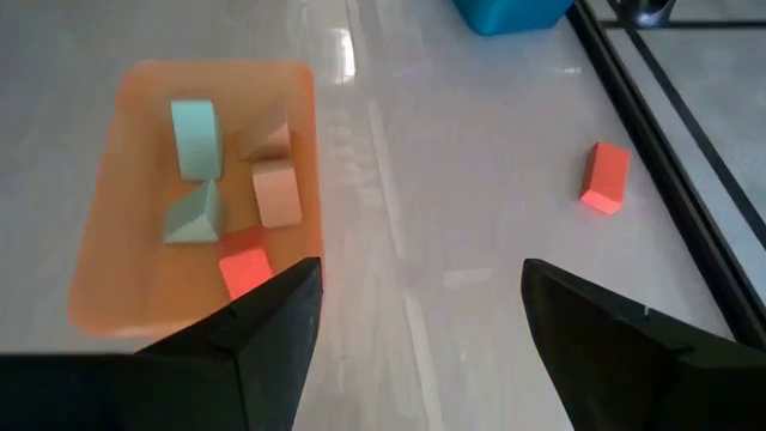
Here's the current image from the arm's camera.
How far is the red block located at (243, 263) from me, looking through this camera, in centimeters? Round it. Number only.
25
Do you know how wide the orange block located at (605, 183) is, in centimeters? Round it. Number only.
3
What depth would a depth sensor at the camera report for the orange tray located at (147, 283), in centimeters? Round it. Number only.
26
